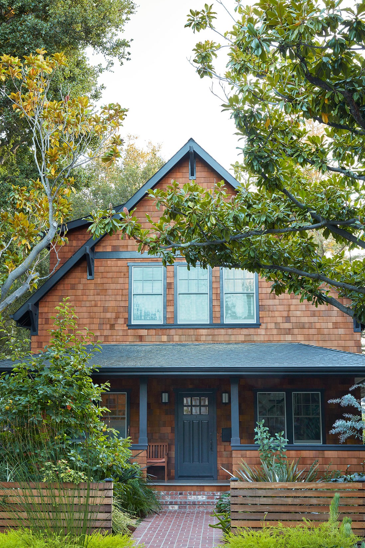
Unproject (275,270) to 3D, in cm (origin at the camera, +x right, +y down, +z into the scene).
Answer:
(140, -6, 836)

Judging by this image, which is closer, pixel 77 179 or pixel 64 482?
pixel 64 482

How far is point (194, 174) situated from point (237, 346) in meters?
4.55

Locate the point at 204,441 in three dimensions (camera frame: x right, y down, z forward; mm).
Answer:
(540, 4023, 13359)

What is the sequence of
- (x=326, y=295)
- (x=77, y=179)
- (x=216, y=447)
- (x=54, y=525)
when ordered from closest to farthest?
(x=54, y=525) → (x=326, y=295) → (x=216, y=447) → (x=77, y=179)

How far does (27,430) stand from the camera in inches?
298

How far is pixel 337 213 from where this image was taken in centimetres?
760

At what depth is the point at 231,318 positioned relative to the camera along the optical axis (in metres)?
13.8

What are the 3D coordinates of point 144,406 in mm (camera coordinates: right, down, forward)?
(-846, 2964, 12429)

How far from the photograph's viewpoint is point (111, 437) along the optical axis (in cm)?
1101

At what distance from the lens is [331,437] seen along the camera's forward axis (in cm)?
1294

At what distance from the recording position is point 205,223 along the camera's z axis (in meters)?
7.46

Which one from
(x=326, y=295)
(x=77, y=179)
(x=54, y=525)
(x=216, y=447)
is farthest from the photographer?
(x=77, y=179)

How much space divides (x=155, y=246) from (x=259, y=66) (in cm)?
277

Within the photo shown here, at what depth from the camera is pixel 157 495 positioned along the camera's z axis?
11404 mm

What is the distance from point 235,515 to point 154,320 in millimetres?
7423

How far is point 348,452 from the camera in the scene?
11.7 meters

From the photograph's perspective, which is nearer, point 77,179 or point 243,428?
point 243,428

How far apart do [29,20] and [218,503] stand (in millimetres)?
14690

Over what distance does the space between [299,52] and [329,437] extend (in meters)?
9.72

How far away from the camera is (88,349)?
13.4 metres

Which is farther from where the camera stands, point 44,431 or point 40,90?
point 40,90

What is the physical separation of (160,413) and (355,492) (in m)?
7.32
